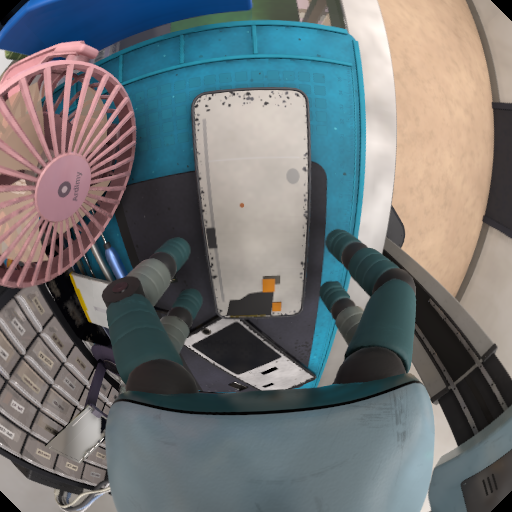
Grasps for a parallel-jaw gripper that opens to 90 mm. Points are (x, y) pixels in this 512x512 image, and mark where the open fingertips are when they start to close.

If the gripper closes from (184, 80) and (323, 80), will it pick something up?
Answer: No

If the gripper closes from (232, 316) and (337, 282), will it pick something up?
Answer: No

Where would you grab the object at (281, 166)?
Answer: [[186, 220], [323, 213]]

